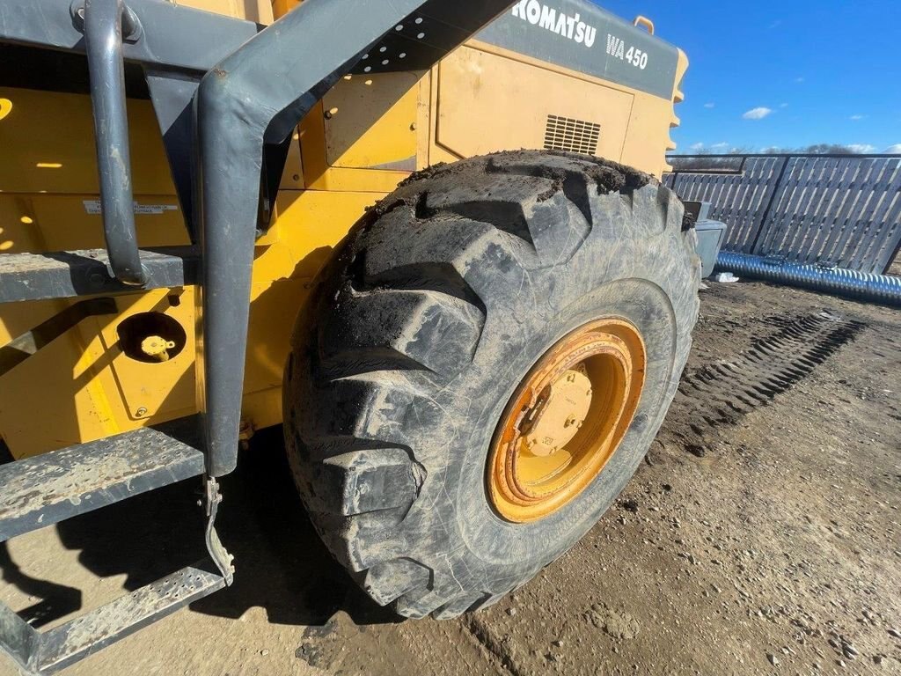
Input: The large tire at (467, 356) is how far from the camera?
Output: 63.7 in
